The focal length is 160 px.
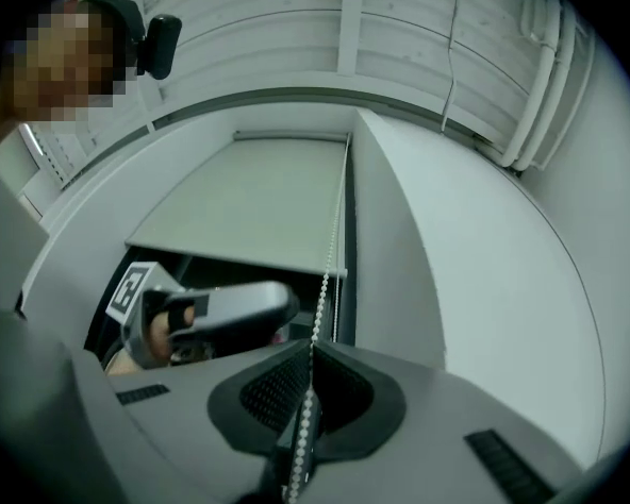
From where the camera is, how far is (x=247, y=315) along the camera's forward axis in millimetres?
105

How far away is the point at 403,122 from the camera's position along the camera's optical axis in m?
0.87

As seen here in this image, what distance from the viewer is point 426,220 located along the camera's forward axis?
5.75 inches

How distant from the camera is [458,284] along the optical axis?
105mm

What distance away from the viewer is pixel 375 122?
0.46 meters

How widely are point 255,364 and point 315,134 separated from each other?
1140 mm

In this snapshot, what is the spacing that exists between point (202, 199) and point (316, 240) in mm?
454

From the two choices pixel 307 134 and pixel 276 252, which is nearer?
pixel 276 252

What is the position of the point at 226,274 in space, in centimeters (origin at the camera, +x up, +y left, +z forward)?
(-5.7, 22.2, 36.7)

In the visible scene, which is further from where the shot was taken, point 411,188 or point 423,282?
point 411,188

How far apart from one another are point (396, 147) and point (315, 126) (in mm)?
846

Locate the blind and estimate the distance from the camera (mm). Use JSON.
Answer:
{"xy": [255, 203], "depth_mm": 490}

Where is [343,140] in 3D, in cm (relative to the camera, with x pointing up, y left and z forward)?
(69.5, -17.9, 88.6)

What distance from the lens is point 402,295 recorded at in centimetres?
15.2

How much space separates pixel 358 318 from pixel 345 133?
1063 mm

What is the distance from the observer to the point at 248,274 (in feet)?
1.21

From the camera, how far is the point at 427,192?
0.18 meters

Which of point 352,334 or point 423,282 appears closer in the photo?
point 423,282
